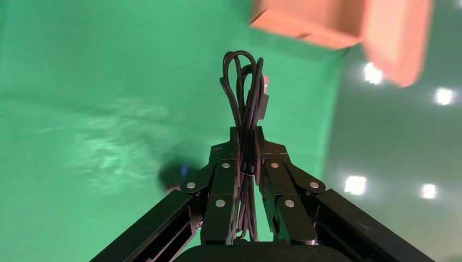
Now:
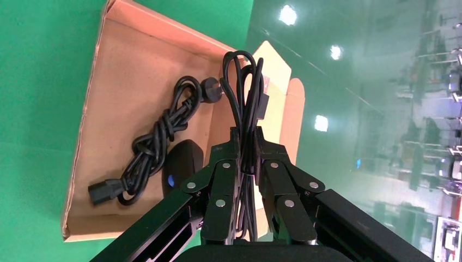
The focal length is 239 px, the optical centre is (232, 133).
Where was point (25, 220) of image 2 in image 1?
[232, 21]
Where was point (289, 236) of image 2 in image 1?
on the gripper
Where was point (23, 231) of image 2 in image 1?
[231, 28]
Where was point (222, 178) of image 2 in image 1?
on the gripper
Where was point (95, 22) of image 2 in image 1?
out of view
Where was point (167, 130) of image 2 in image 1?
out of view
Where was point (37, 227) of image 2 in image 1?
[237, 29]
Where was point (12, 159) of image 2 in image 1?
out of view
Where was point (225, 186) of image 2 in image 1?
on the gripper
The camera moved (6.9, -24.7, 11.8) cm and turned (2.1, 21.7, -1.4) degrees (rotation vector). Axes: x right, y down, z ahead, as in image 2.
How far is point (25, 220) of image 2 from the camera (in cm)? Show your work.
In image 1: (232, 21)
Lens distortion: small
Without the rotation = (232, 21) rotated by (-2.1, -21.7, 1.4) degrees = (141, 23)
Disparity in y = 23 - 220 = -197 px
Pixels from centre = 23 - 133 = -110 px
Depth = (focal length · move down - pixels from centre · move ahead) / disparity = (239 · (-24.7) - (-110) · 11.8) / (-197) = (-5903.3 - (-1298)) / (-197) = -4605.3 / (-197) = 23.4 cm
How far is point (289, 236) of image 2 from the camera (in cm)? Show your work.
In image 1: it moves with the camera, so can't triangulate
Depth ≈ 7.5 cm
